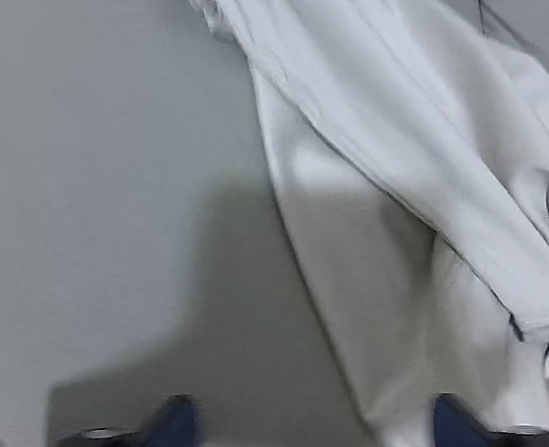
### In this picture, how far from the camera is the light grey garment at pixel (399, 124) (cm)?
I'd estimate 23.6 cm.

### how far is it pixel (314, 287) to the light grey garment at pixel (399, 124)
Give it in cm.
Roughly 7.9 cm.

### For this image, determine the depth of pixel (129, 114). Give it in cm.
Close to 21.5 cm.

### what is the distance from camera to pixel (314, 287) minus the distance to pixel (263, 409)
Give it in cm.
Depth difference is 3.1 cm.

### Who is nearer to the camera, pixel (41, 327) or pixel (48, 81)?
Pixel (41, 327) is closer to the camera.

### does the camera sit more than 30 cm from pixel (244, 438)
No.

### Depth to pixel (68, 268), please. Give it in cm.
About 17.2 cm.

